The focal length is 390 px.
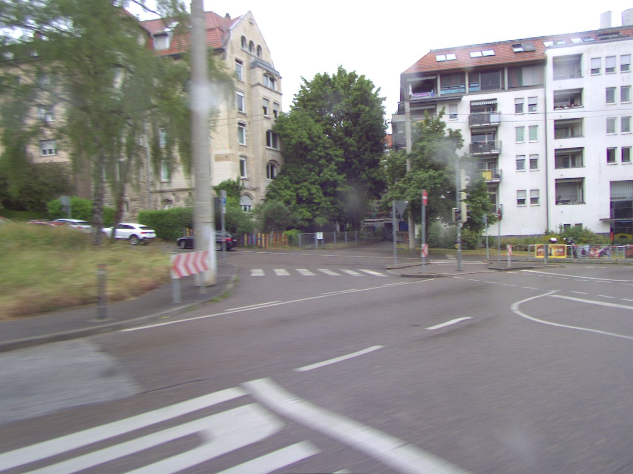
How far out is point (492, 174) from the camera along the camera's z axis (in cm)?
4075

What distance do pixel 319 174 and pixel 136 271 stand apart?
104ft

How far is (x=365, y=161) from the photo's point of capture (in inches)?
1756

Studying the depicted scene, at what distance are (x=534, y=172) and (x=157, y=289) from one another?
40.1 metres

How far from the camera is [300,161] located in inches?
1684

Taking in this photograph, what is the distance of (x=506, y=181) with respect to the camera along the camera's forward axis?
129 feet

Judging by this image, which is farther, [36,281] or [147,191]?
[147,191]

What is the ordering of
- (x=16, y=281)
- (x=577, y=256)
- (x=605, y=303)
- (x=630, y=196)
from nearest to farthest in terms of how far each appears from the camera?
(x=16, y=281) → (x=605, y=303) → (x=577, y=256) → (x=630, y=196)

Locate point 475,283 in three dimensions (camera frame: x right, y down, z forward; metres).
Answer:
(4.86, 1.36, 11.73)

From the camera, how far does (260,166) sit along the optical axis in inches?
1609

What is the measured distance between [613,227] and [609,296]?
142ft

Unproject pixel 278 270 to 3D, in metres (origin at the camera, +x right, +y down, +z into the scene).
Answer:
(-1.42, 1.22, 14.61)

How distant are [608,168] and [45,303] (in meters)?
44.9

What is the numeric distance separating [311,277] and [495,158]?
1353 inches

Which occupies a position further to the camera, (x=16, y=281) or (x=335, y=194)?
(x=335, y=194)

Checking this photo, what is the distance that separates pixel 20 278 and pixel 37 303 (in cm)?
62

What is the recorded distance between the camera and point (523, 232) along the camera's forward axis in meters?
39.1

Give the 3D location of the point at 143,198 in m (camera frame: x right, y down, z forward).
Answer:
(-17.16, -3.72, 39.21)

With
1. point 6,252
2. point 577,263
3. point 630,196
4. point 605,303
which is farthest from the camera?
point 630,196

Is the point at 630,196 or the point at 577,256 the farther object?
the point at 630,196

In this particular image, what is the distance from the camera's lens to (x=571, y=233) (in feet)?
117

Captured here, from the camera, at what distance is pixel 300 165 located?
42794mm

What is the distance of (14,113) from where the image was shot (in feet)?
40.6
